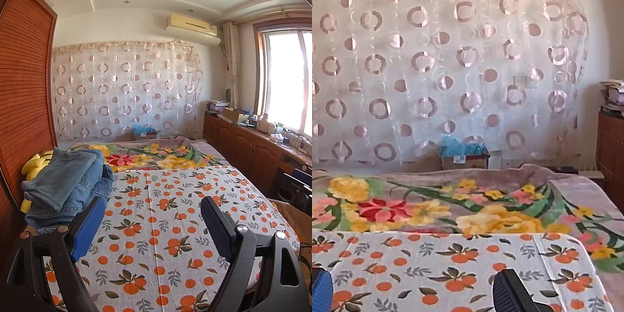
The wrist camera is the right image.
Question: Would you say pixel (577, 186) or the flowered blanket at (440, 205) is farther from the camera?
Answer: Pixel (577, 186)

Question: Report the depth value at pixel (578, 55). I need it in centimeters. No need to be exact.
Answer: 210 cm

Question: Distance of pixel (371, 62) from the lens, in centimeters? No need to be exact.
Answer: 207 cm

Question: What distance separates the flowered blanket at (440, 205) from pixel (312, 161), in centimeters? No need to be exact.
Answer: 147 cm

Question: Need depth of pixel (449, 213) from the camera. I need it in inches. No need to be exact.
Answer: 47 in

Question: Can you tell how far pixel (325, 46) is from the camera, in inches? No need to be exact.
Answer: 79 in

